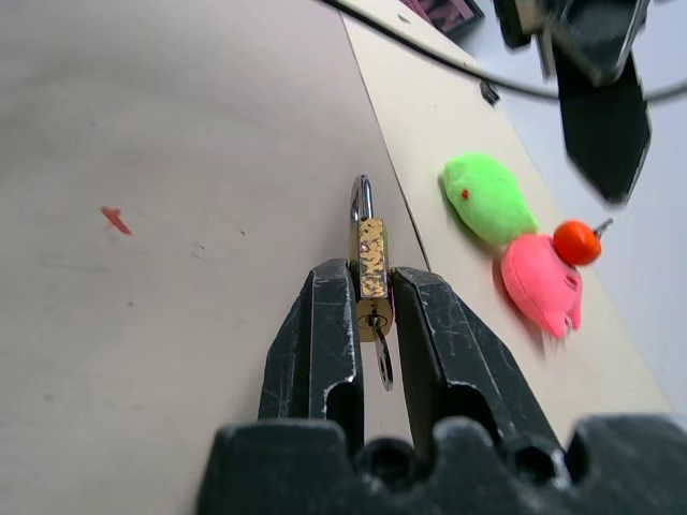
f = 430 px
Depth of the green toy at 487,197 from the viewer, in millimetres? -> 365 millimetres.
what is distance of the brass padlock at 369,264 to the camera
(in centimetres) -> 9.7 centimetres.
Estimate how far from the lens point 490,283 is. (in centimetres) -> 36.1 centimetres.
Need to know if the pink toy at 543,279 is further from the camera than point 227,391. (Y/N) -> Y.
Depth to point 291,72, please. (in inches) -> 13.0 inches.
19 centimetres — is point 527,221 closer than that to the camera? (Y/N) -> N.
